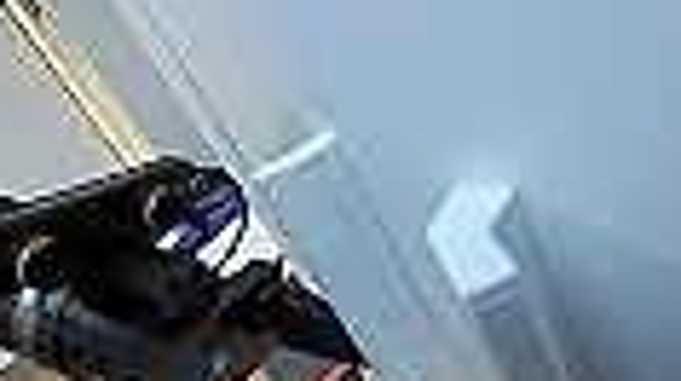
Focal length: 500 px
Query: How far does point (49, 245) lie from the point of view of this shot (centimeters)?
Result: 18.6 centimeters
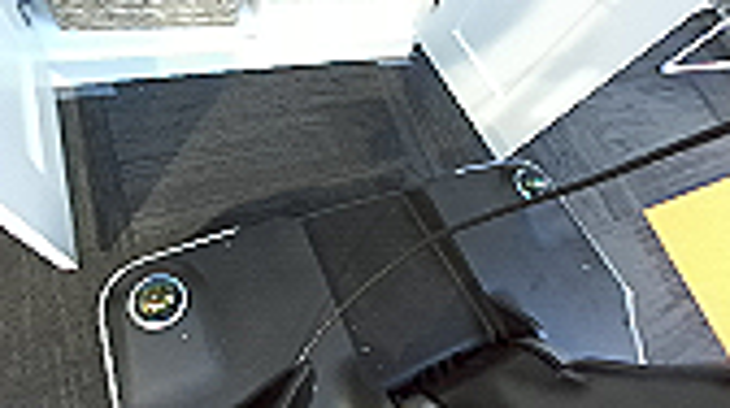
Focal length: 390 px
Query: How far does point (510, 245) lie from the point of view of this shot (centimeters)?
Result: 56.1 centimeters
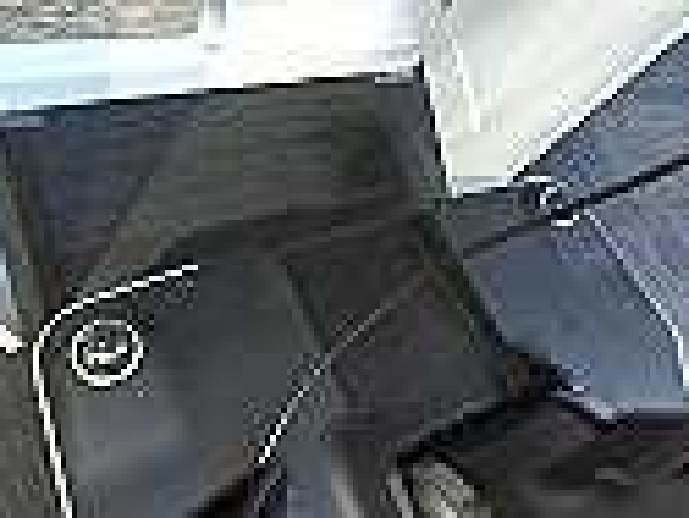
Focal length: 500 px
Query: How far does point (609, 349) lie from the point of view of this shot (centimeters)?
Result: 54.9 centimeters
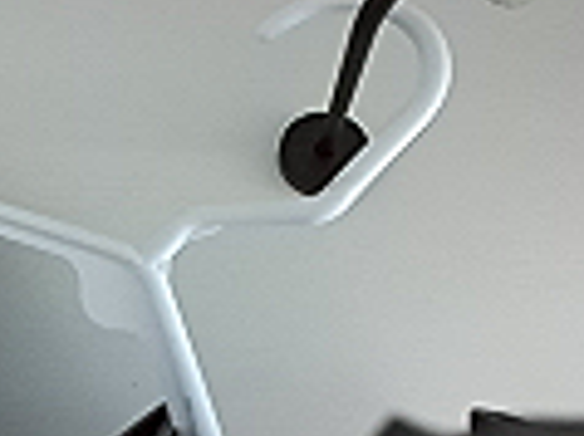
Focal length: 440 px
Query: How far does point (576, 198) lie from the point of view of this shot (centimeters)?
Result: 22.3 centimeters
